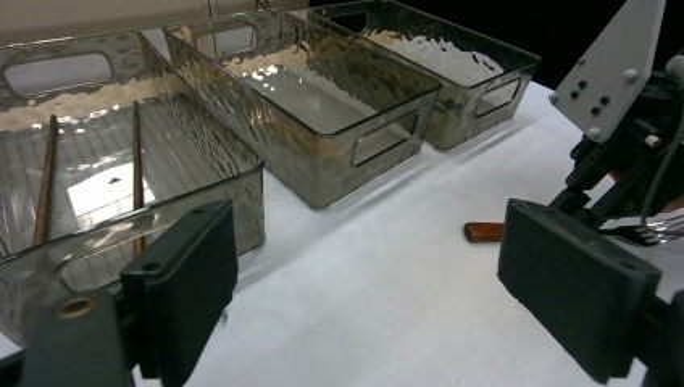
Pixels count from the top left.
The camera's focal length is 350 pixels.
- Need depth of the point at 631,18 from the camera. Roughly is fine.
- about 195 mm
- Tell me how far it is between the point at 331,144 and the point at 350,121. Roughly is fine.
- about 160 mm
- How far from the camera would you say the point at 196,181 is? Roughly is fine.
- about 304 mm
